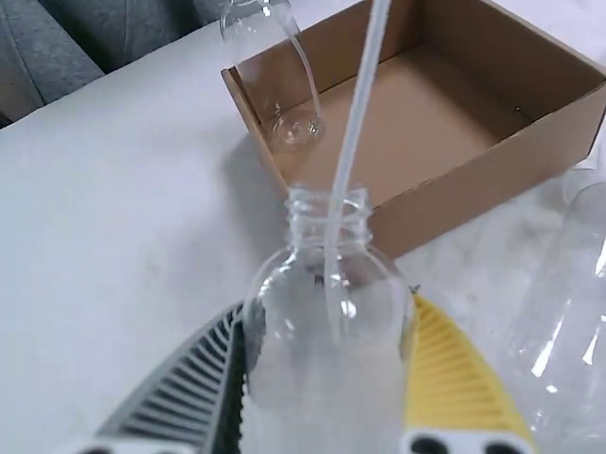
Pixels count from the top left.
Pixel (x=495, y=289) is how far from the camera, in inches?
~8.7in
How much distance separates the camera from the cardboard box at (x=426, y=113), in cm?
~30.6cm
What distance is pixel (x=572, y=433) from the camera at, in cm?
~17.8cm
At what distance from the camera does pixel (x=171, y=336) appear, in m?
~0.269m
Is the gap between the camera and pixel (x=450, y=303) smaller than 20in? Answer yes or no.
yes
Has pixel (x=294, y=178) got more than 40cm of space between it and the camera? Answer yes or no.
no
